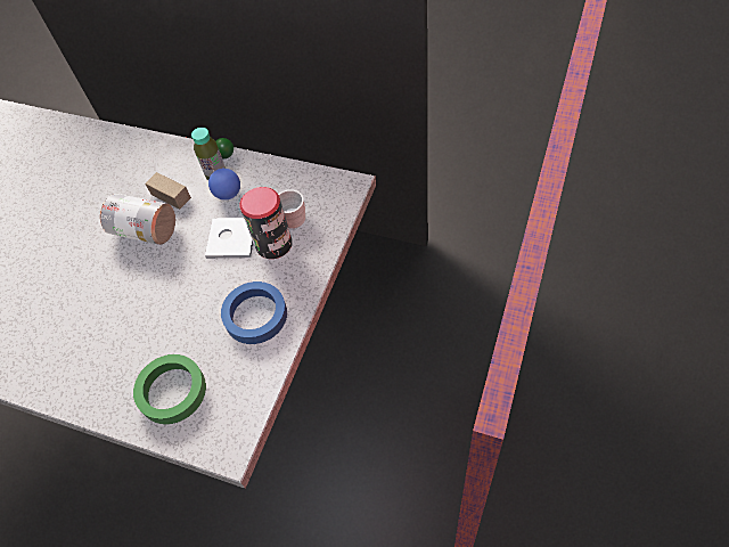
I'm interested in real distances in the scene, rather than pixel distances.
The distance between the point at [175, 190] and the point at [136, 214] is 101 mm.
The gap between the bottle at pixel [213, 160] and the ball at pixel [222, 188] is 13 mm.
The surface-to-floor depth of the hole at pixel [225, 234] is 7 mm.
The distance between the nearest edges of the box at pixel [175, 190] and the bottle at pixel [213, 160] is 49 mm.
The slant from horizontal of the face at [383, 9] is 90°.
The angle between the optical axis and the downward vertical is 34°.
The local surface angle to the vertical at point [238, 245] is 90°.
